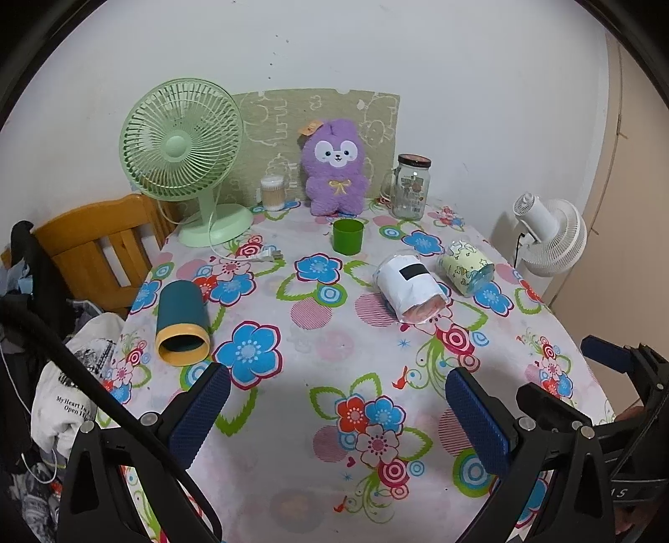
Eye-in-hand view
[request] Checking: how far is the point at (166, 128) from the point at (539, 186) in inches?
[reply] Approx. 44.4 in.
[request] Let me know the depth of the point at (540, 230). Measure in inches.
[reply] Approx. 23.4 in.
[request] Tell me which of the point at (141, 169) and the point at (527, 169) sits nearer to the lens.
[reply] The point at (141, 169).
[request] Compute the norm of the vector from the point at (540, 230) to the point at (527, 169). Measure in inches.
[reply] Approx. 9.8 in.
